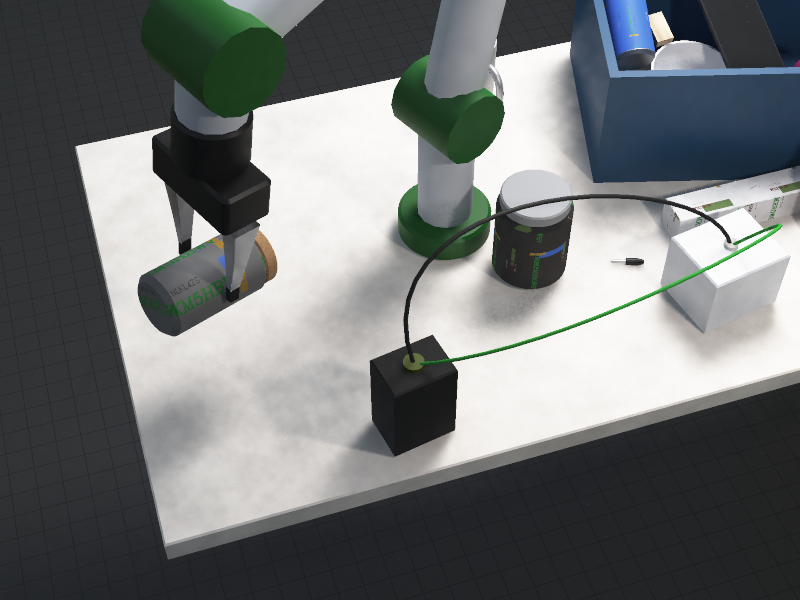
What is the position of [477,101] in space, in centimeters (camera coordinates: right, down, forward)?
(8.3, -21.1, 132.5)

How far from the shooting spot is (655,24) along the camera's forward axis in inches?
63.16

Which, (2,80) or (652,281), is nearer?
(652,281)

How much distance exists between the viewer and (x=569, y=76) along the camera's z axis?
171.1 cm

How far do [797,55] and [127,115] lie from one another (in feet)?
5.160

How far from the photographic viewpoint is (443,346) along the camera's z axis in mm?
1404

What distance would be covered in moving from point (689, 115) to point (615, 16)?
15.8 centimetres

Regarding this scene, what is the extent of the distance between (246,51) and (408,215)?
1.626 feet

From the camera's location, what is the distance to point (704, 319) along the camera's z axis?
1401mm

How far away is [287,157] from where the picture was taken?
1608mm

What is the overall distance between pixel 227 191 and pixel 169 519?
1.170ft

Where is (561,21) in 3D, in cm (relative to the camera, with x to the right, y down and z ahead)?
(39.0, -67.2, 300.2)

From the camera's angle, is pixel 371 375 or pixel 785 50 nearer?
pixel 371 375

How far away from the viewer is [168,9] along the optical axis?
1038 millimetres

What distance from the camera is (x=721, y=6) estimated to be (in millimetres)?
1584

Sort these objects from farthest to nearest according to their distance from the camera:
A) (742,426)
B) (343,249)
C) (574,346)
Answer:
1. (742,426)
2. (343,249)
3. (574,346)

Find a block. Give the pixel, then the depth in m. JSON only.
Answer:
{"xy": [660, 29], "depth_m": 1.602}

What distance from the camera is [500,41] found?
295.3 centimetres
